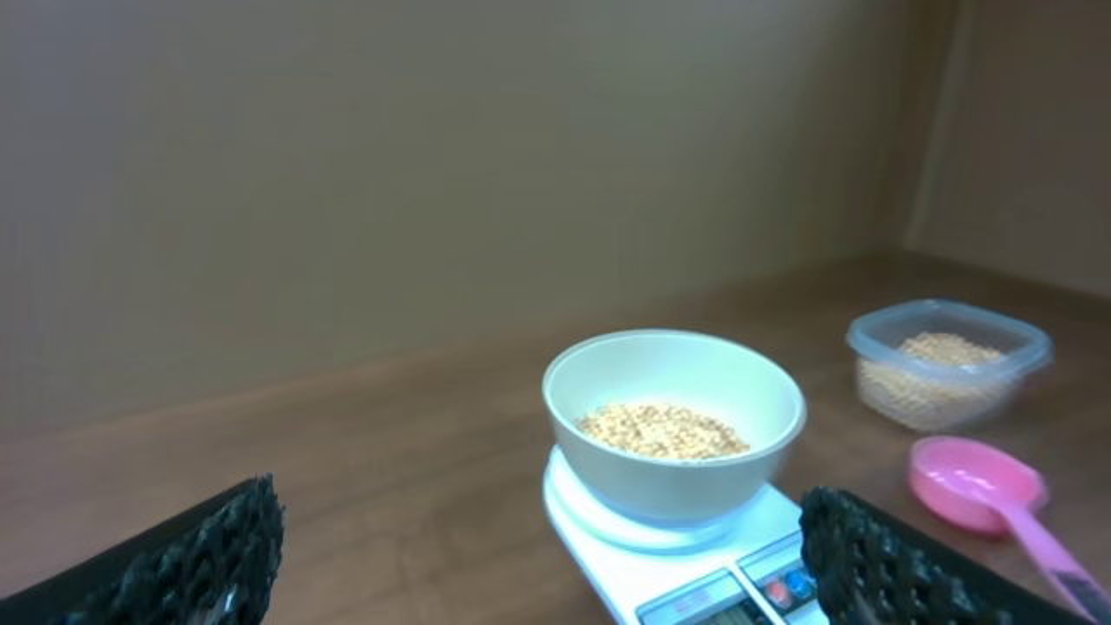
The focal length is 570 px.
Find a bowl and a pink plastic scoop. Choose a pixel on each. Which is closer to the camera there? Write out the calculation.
Bowl: pixel (688, 370), depth ≈ 44.5 cm
Pink plastic scoop: pixel (974, 485), depth ≈ 39.9 cm
Compare the depths: 39.9 < 44.5
Closer to the camera: pink plastic scoop
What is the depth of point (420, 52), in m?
0.55
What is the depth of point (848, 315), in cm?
72.4
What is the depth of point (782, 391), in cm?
38.2
